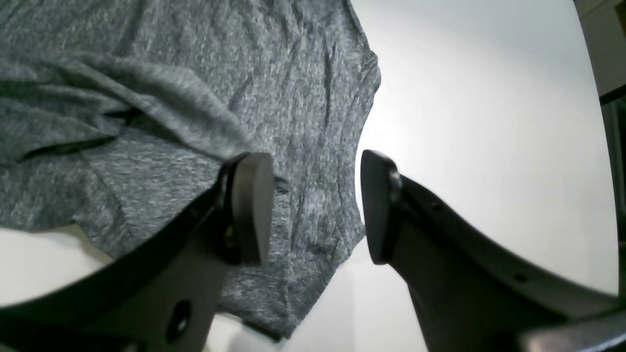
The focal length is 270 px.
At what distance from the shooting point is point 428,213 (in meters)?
0.07

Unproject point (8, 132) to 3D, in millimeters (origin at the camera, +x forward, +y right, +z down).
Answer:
(166, -194, -28)

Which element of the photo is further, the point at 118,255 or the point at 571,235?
the point at 571,235

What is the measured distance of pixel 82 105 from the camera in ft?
0.59

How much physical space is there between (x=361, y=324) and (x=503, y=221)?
0.598 ft

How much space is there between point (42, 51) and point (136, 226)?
0.14 metres

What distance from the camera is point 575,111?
0.35m

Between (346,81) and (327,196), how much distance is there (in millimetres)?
109

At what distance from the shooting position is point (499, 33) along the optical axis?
33.3cm

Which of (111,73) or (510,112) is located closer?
(111,73)

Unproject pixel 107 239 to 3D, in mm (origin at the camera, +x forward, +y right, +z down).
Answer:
(166, -129, 39)

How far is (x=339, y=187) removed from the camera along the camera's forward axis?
0.22 meters

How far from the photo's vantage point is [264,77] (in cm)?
22.3

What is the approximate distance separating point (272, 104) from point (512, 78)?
29.8 centimetres

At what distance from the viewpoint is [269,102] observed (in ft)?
0.72

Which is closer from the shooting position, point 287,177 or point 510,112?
point 287,177

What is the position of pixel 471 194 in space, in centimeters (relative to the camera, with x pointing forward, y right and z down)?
(26.4, 15.5, 1.8)

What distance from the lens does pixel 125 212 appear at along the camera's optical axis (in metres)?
0.17

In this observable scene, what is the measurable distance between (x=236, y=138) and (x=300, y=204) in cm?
7.0

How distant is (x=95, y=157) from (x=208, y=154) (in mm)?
69

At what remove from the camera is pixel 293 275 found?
0.19 m
